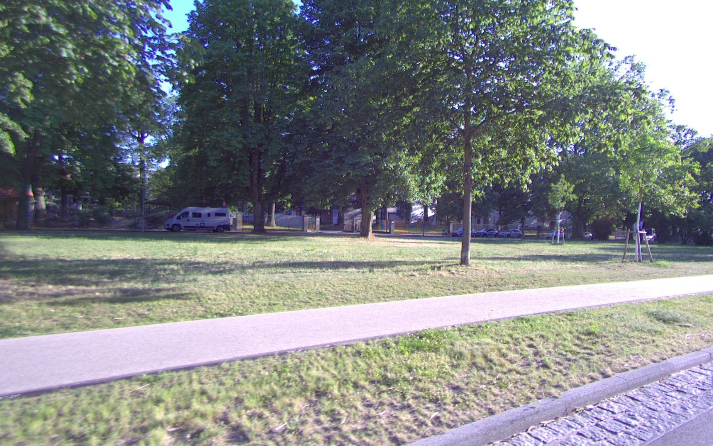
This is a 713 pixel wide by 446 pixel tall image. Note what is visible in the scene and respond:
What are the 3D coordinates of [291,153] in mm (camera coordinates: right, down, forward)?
(-4947, -5103, 28962)

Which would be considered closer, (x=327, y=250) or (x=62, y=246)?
(x=62, y=246)

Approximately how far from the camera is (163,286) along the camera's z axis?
657 centimetres

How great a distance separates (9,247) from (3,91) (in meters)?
6.08

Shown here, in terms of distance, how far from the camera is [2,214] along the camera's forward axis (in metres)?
11.7

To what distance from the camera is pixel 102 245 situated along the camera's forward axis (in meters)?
12.7

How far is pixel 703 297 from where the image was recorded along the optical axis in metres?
8.31

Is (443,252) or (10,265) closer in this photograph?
(10,265)

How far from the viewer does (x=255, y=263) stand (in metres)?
10.4

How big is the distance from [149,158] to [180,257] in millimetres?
60910

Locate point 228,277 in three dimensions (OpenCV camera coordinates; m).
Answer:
(-2.54, 1.04, 7.59)

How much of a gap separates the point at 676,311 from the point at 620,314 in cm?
133

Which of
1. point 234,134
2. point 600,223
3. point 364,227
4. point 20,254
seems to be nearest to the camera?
point 20,254

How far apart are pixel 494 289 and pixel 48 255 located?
1128 cm

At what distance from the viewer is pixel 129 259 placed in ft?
33.5

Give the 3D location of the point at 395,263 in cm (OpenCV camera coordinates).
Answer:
(113, 112, 1084)

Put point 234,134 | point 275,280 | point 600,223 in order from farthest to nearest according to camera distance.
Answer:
point 600,223 > point 234,134 > point 275,280

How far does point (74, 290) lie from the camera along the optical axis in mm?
5926

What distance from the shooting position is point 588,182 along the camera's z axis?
39608mm

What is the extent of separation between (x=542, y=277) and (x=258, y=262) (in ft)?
25.0

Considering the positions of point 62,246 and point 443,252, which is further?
point 443,252

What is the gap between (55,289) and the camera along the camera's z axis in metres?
5.92

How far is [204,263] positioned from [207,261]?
405 millimetres
